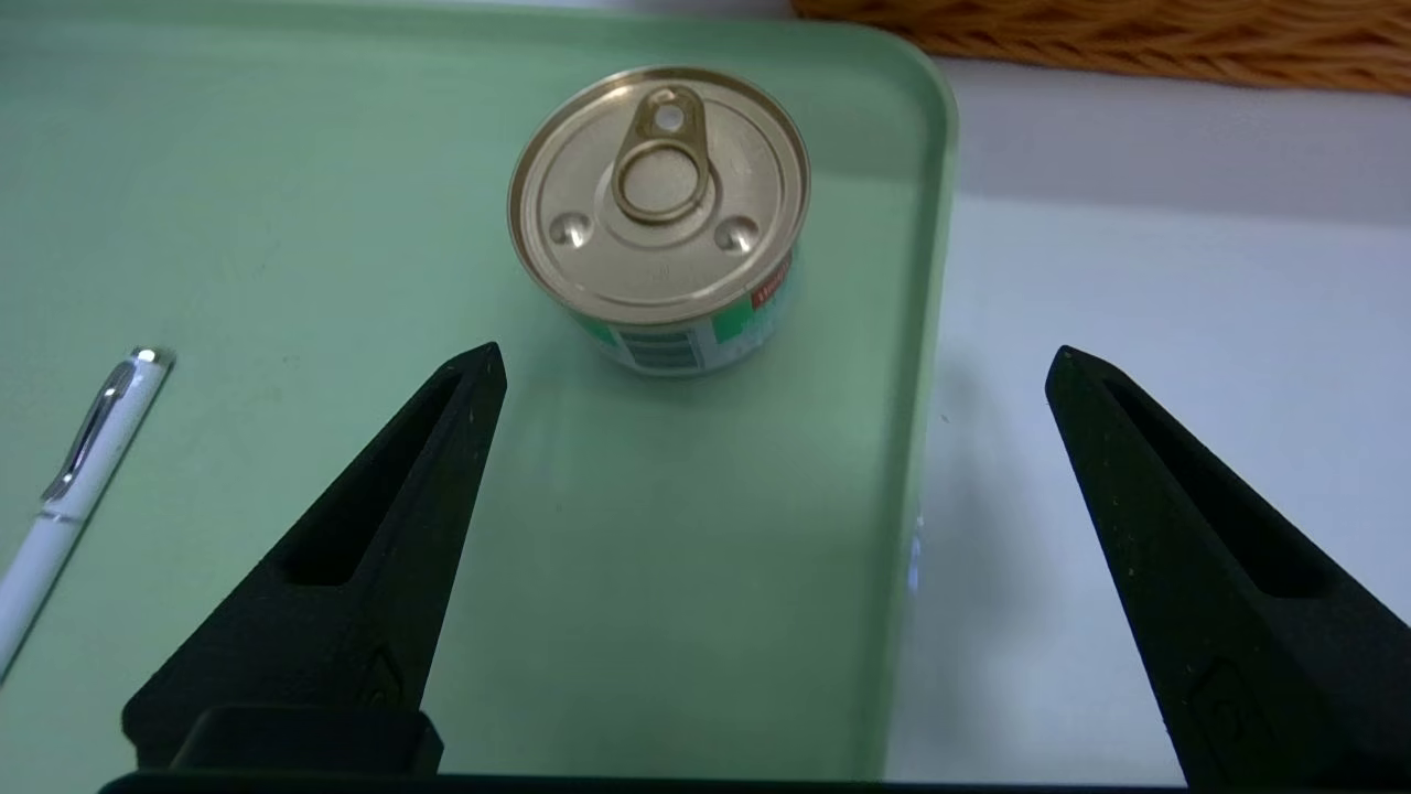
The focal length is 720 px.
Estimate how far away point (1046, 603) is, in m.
0.16
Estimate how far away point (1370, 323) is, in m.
0.18
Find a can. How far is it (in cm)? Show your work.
Pixel: (658, 185)
Endpoints: (511, 187), (794, 246)
Size in the image = √((794 - 511)² + (246 - 187)²) = 289 px
Actual size ≈ 6.5 cm
Depth = focal length · actual size / size in the image = 720 · 6.5 / 289 = 16.2 cm
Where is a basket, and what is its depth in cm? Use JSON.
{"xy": [1251, 42], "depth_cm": 18.3}
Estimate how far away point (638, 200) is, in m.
0.16
